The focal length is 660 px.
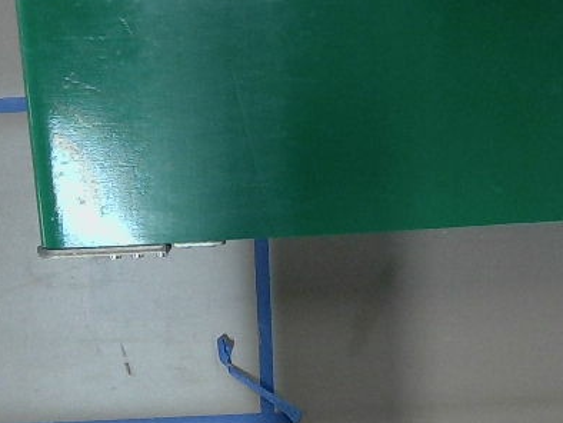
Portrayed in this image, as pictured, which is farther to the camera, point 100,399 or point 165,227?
point 100,399

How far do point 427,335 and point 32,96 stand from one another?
1.045ft

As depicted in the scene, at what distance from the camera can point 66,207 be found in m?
0.389

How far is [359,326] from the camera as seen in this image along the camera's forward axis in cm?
48.7

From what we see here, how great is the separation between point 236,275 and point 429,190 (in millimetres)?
154

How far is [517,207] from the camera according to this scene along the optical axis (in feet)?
1.330

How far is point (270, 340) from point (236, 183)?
145 millimetres

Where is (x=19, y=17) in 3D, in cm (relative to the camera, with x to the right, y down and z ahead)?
(-15.0, -11.1, 37.2)

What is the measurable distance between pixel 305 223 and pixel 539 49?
6.66 inches

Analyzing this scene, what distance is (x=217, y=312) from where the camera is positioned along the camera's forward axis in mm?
479

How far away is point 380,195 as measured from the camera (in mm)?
399

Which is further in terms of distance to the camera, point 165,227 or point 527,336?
point 527,336

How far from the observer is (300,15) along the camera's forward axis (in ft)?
1.246

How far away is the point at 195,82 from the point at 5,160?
0.163 metres

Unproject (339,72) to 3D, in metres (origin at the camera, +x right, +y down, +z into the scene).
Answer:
(0.033, -0.081, 0.387)

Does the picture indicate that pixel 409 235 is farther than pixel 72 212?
Yes

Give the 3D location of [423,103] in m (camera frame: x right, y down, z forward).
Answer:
(0.083, -0.063, 0.392)

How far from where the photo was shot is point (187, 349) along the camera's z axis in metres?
0.482

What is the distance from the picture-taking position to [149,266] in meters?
0.470

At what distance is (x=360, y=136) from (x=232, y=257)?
0.138 metres

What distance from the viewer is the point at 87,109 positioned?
15.02 inches
